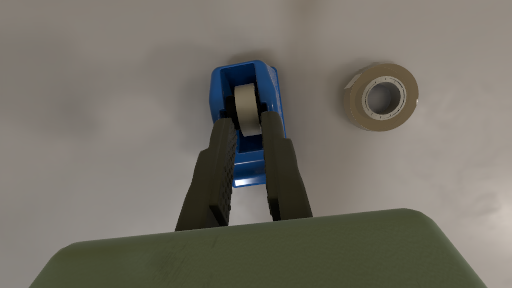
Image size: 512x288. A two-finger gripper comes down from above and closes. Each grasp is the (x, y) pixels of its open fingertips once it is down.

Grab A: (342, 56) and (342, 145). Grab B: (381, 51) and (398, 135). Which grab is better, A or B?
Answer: B

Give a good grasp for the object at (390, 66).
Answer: [[377, 52], [377, 142]]

